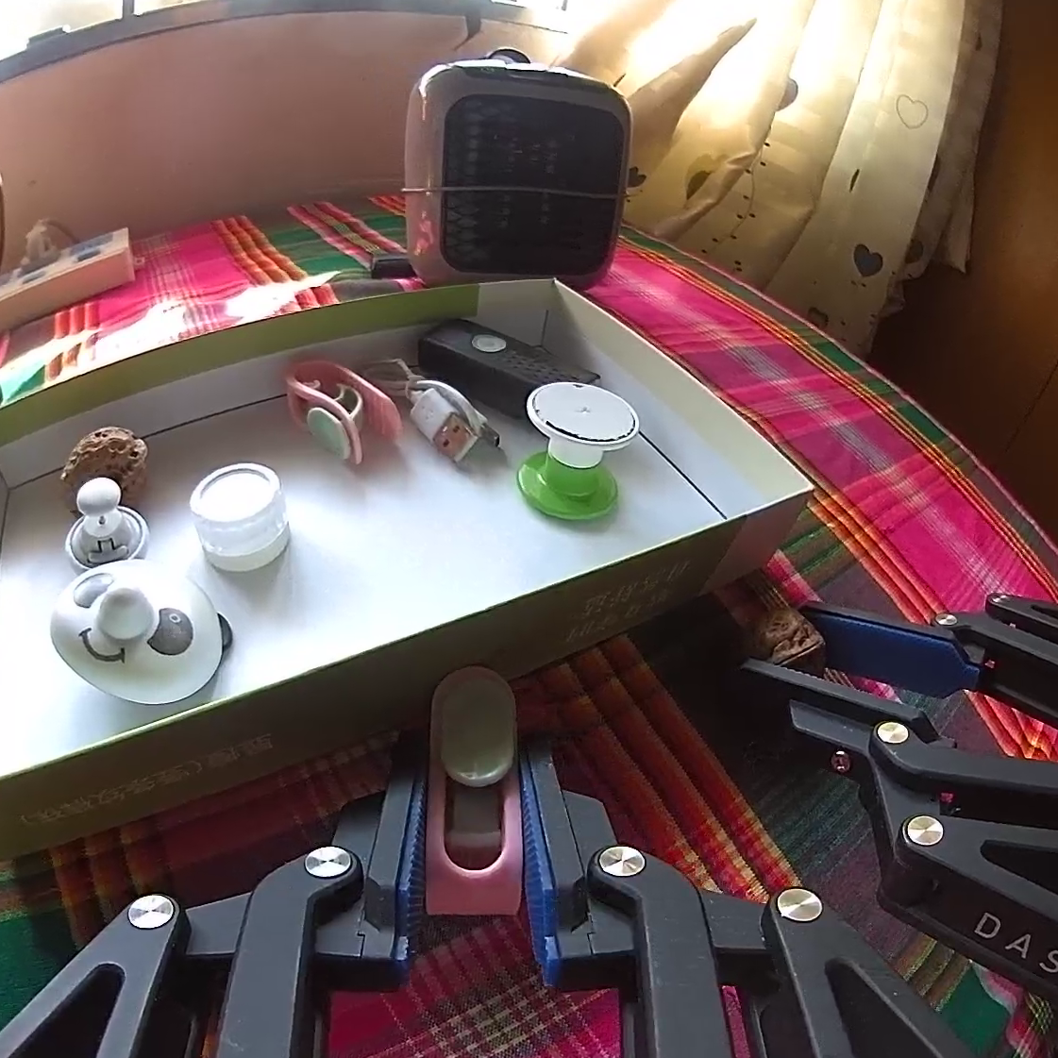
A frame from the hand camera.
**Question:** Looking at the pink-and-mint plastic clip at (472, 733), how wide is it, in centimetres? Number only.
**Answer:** 1.7

